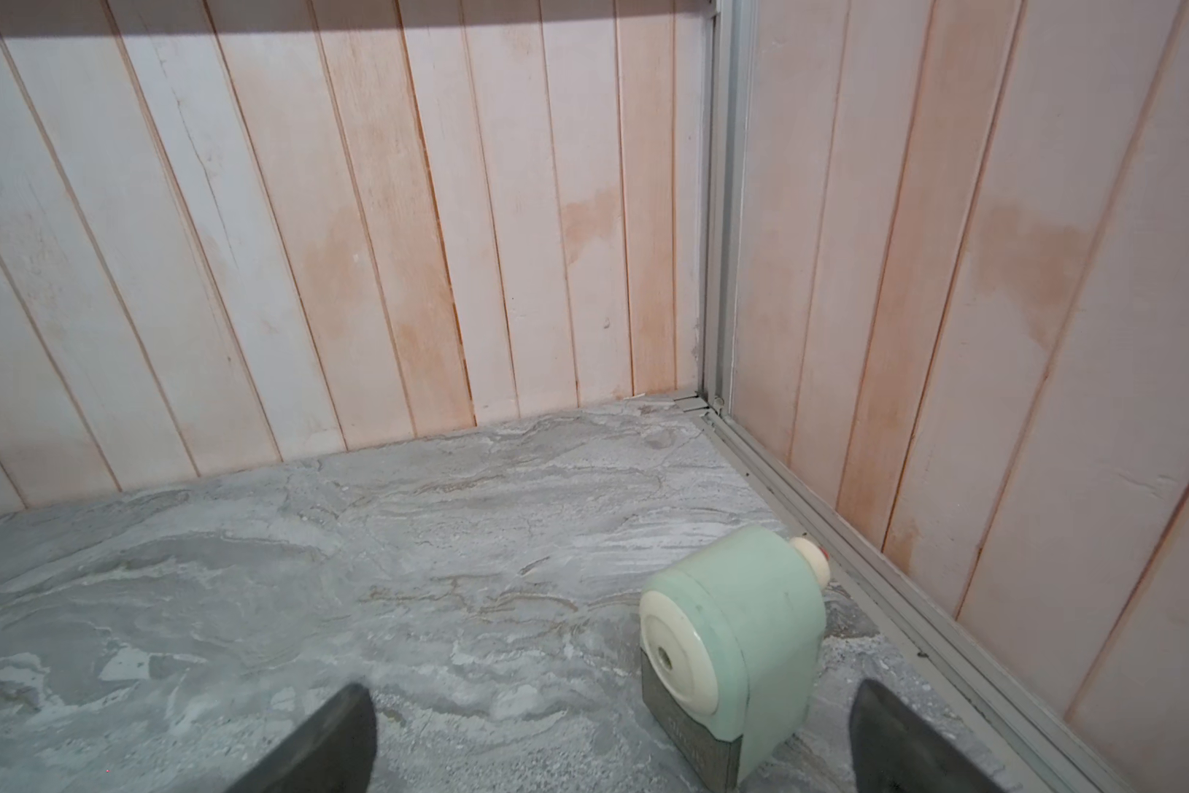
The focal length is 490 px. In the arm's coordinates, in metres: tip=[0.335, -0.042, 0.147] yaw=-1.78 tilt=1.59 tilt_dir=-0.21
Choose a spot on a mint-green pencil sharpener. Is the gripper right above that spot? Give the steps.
Mint-green pencil sharpener: at (730, 651)
Spot straight below the gripper: below the image
Error right in the image ~ 0.034 m
Error up in the image ~ 0.065 m
Image right, in the arm's axes = (cos(yaw), sin(yaw)) = (cos(-1.78), sin(-1.78)) = (-0.208, -0.978)
Image up, in the arm's axes = (-sin(yaw), cos(yaw)) = (0.978, -0.208)
Move = error right * image right + error up * image up = 0.034 * (-0.208, -0.978) + 0.065 * (0.978, -0.208) = (0.056, -0.047) m
Goal = tip + move = (0.335, -0.042) + (0.056, -0.047) = (0.391, -0.089) m
Distance to move = sqrt(0.056**2 + (-0.047)**2) = 0.073 m
Lined up (within 0.02 m)? 0.073 >= 0.02, so no
